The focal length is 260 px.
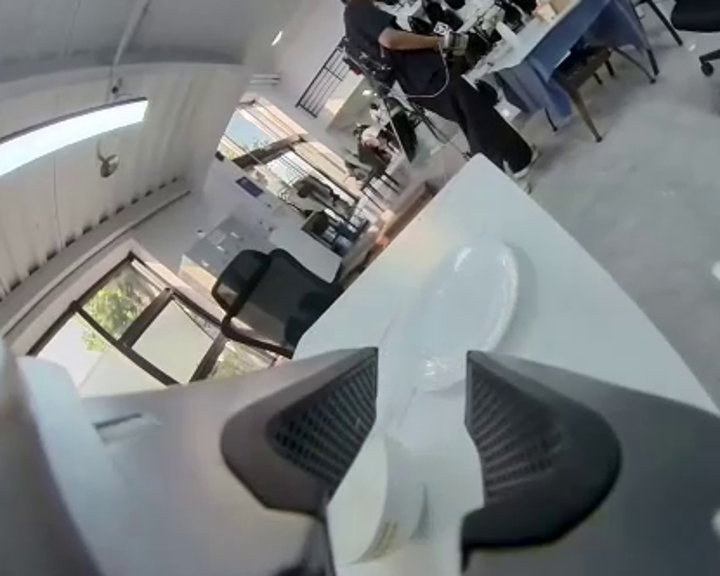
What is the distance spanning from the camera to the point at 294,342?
51.69 inches

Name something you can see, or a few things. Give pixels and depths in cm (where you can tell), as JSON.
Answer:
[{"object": "small dish", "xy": [365, 500]}, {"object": "big plate", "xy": [462, 297], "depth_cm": 23.9}]

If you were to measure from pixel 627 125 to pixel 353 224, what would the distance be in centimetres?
414.6

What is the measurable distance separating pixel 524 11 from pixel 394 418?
8.657ft

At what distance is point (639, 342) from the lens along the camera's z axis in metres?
0.086

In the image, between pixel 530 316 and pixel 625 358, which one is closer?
pixel 625 358

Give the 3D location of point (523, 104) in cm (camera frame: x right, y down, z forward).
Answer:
(103.8, -118.0, 121.2)

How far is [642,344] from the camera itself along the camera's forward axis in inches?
3.29

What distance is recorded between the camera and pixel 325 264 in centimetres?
375.6

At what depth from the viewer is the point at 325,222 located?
468.0 centimetres

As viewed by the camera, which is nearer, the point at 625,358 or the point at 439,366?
the point at 625,358

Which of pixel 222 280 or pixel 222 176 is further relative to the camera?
pixel 222 176

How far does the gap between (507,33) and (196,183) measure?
4.141 m

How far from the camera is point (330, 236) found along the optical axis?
179.34 inches

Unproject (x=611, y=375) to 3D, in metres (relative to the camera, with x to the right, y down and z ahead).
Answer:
(0.119, 0.052, 0.094)

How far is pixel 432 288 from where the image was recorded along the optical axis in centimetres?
30.2

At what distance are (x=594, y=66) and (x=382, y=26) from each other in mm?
1176

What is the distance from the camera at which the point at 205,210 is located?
350.8cm
